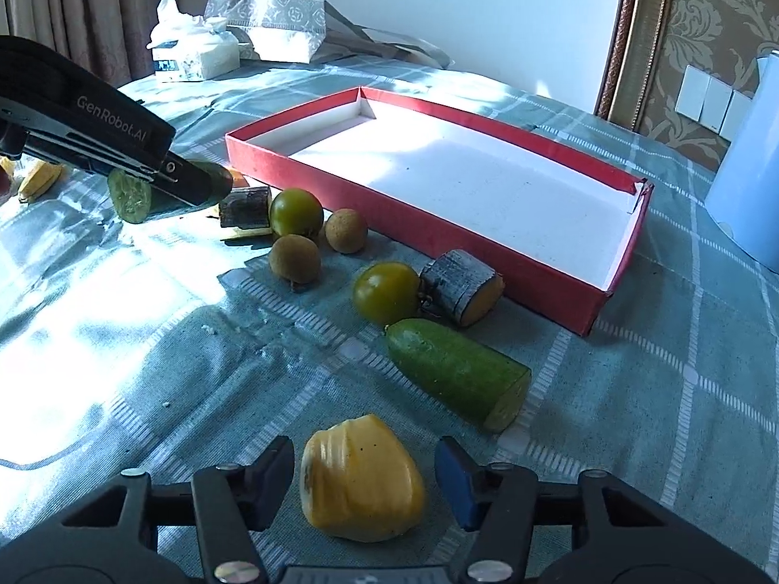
Q: Estimate the width of the yellow jackfruit pod: is it below 0.06 meters? True or false?
A: true
Q: With respect to the camera, is the yellow jackfruit pod moved farther or closer when it's brought to the green tomato at pixel (385, 294)?
A: farther
Q: Robot gripper fingers open to 0.02 meters: is the green tomato at pixel (385, 294) narrow enough to fit between them? True or false?
A: false
Q: When the yellow jackfruit pod is moved to the green tomato at pixel (385, 294), is the motion up or down in the image?
A: up
